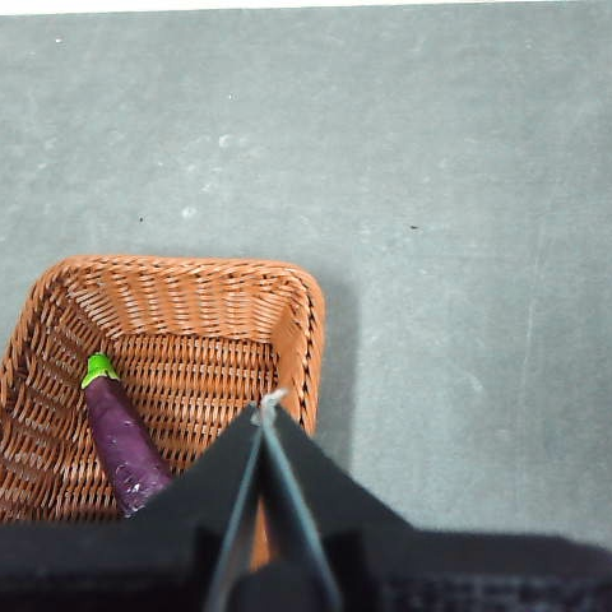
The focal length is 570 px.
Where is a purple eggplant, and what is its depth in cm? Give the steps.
Pixel: (123, 437)
Edges: (95, 443), (140, 420)
Apparent size = sqrt((140 - 95)**2 + (443 - 420)**2) = 51 px
Physical size ~ 2.9 cm
Distance from the camera = focal length * physical size / apparent size = 570 * 2.9 / 51 = 32.4 cm
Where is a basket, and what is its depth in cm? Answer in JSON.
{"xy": [32, 408], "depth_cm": 35.4}
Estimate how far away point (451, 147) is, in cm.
47.9
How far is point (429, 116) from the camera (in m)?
0.50
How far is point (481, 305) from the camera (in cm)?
40.6
